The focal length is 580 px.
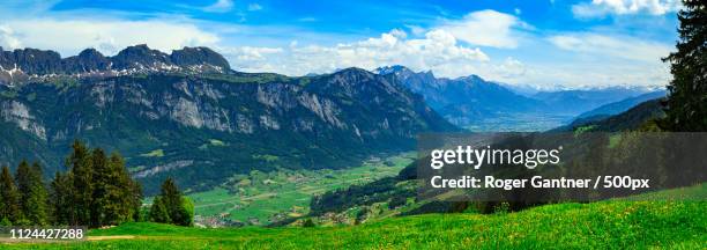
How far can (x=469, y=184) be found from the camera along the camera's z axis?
46.9m

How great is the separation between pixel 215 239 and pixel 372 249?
32.2m

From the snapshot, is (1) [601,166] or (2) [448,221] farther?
(1) [601,166]

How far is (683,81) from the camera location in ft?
167

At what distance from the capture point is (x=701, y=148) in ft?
157

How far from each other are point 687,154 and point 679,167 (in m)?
1.56

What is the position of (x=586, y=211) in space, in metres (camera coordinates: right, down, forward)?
(9.26, 3.42, 22.95)

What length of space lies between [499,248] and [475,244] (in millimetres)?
1168

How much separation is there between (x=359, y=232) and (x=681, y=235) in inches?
687

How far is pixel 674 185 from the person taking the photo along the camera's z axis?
45.7 m

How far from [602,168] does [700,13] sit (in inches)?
827

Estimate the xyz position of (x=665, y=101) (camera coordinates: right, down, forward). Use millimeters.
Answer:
(30808, -2335, 56875)

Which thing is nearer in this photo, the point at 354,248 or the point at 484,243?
the point at 484,243

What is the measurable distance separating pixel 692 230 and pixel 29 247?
37.2 metres

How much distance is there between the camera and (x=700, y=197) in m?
34.2

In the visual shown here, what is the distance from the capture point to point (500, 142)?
71.8 meters

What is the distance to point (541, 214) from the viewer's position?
78.0 feet

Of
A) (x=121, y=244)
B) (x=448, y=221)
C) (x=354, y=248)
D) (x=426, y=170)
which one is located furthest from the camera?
(x=426, y=170)

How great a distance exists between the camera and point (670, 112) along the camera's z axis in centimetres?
5378

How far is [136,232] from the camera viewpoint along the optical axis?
204ft

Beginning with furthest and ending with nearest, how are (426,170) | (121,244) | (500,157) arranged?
(426,170), (500,157), (121,244)

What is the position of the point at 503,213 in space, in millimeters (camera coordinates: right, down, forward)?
(7816, 4617, 30141)
